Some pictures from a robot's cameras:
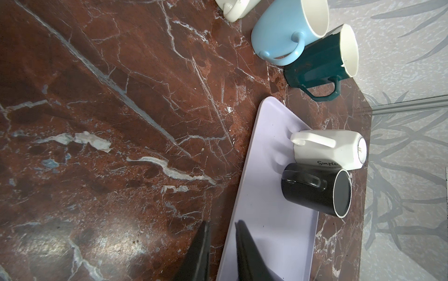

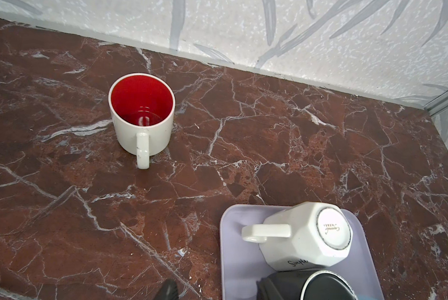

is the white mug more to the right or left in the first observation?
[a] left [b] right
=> b
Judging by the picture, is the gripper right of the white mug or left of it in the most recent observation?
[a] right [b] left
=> a
